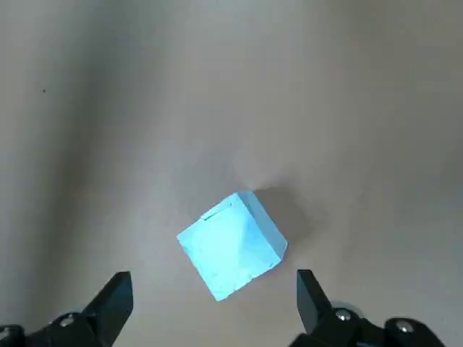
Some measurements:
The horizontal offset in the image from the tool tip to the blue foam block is 0.010 metres to the right.
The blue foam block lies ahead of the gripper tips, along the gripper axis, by 0.052 metres.
